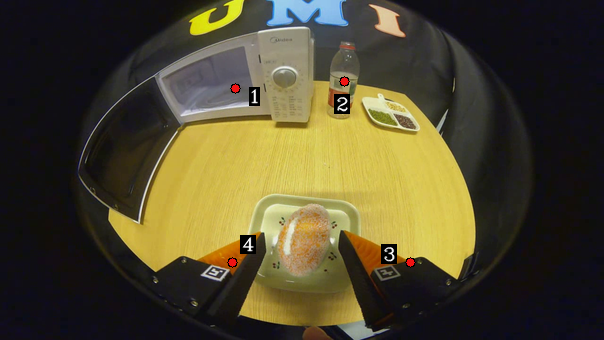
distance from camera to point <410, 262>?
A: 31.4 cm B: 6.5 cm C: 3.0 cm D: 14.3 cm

B

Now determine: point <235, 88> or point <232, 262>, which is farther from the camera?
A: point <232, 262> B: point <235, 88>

B

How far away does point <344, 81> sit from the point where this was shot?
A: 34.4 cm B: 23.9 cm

B

